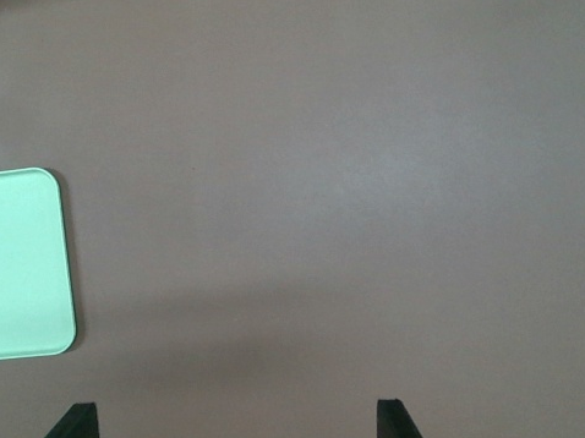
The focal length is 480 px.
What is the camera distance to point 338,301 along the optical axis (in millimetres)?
643

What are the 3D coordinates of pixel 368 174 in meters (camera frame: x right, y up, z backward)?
(0.101, 0.059, -0.642)

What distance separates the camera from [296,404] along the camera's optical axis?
64.4 centimetres

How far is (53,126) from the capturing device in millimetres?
658

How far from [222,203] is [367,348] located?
0.915 ft

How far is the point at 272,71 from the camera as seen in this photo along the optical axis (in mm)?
647

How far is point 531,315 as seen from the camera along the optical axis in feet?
2.08

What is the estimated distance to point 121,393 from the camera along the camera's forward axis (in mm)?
653

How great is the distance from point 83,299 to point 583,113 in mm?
719

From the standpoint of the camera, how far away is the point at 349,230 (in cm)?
64.3

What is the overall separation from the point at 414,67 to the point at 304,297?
34.0cm

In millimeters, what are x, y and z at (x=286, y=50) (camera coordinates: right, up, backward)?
(-8, 227, -646)

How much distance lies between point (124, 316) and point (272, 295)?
0.21 metres

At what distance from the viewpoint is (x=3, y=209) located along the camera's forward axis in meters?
0.66

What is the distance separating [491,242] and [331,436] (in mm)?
339

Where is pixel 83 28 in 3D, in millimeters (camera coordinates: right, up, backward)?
(-293, 267, -657)

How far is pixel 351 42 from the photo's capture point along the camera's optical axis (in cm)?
64.3

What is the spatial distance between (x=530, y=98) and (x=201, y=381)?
582 mm
